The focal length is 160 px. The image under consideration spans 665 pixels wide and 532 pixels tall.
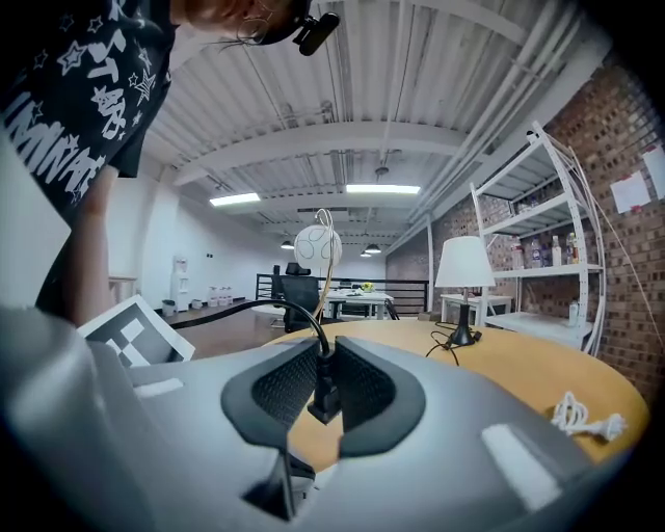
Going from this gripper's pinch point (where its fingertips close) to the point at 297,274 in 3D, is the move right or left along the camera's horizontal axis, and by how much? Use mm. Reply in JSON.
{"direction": "left", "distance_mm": 412}

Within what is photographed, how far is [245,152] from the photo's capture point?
162.9 centimetres

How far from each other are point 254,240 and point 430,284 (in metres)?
4.814

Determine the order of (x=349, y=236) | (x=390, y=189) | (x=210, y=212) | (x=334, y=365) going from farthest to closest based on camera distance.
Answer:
(x=349, y=236) → (x=210, y=212) → (x=390, y=189) → (x=334, y=365)

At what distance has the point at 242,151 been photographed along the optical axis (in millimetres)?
1636

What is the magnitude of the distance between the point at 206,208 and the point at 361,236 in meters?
4.119

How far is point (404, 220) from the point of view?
369.8cm

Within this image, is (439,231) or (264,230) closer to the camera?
(439,231)

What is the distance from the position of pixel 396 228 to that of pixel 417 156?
2.279 m

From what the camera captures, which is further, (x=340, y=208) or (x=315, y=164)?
(x=340, y=208)

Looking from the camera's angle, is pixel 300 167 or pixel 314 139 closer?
pixel 314 139

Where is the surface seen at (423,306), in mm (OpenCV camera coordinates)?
(1841, 884, 2852)

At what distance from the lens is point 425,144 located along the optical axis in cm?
135.6

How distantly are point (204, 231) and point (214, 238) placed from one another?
1.086 feet

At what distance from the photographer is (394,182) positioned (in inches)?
101.26

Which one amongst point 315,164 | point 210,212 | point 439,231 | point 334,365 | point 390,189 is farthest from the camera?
point 210,212

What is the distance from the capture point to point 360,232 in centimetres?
421.5

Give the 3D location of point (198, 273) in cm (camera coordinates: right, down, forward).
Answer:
(-303.5, 25.9, 292.0)

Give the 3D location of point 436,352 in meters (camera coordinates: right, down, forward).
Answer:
(0.301, 0.261, 0.365)

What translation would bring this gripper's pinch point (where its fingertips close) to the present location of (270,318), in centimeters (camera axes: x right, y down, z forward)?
(-127.4, 110.9, 290.9)

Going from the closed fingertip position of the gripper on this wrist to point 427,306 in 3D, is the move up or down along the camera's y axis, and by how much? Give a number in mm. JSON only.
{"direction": "down", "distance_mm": 810}

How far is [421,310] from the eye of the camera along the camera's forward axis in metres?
2.935

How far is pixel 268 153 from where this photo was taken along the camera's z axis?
1.638 meters

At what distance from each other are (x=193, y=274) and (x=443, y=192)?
16.967ft

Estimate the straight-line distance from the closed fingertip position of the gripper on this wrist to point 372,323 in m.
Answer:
0.681

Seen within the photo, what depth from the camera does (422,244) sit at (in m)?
3.355

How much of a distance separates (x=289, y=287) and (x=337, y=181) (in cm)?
214.1
